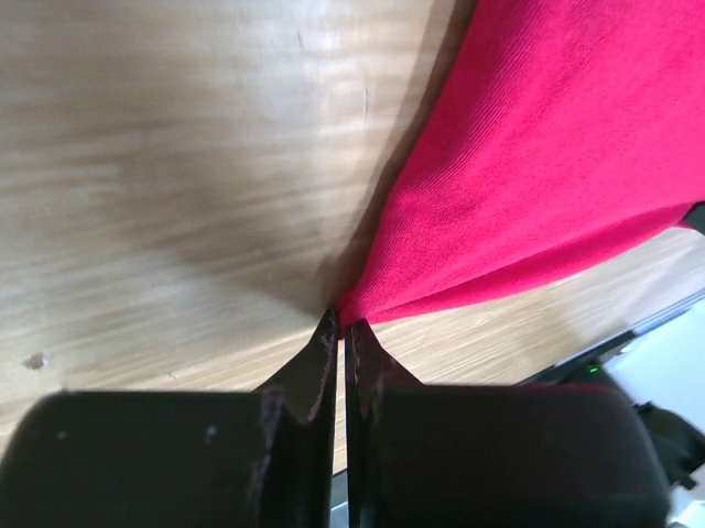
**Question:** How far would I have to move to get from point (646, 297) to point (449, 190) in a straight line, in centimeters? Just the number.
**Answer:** 41.1

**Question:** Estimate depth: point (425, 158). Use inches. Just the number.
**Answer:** 4.3

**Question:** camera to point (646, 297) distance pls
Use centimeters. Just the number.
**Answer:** 42.7

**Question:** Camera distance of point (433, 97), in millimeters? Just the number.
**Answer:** 100

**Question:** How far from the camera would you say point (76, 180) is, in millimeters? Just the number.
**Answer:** 75

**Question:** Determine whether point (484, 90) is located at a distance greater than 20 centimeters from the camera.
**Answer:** No

